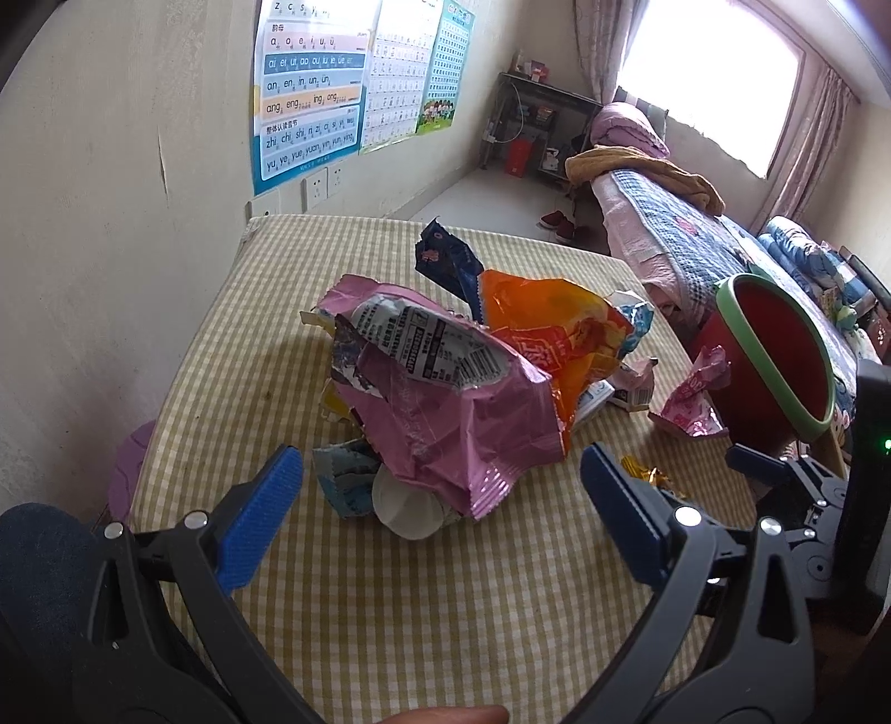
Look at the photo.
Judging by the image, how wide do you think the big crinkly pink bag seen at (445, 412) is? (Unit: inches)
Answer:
roughly 2.9 inches
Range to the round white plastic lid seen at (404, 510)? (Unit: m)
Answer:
roughly 0.147 metres
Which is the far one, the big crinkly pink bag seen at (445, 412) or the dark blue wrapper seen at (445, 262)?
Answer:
the dark blue wrapper
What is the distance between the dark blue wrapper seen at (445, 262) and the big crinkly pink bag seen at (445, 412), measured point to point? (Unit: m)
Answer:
roughly 0.184 metres
